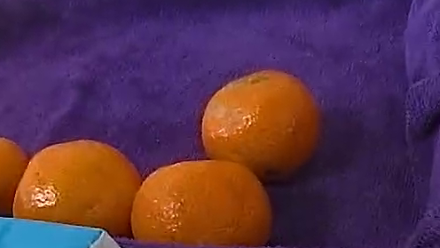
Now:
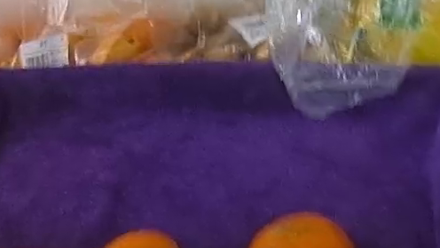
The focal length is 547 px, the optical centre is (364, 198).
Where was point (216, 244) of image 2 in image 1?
[180, 119]
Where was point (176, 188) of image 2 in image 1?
[146, 78]
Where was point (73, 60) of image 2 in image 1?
out of view
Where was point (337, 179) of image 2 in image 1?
[310, 57]
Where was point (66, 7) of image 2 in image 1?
out of view
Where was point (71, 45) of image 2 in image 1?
out of view
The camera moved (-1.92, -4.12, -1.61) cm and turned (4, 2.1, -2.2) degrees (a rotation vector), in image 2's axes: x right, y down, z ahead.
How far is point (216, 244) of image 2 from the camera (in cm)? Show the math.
Match in image 1: (180, 119)
Lens distortion: too large to triangulate
Depth by eye ≈ 24.0 cm
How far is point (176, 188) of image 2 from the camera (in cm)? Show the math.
Match in image 1: (146, 78)
Lens distortion: too large to triangulate
Depth by eye ≈ 26.9 cm
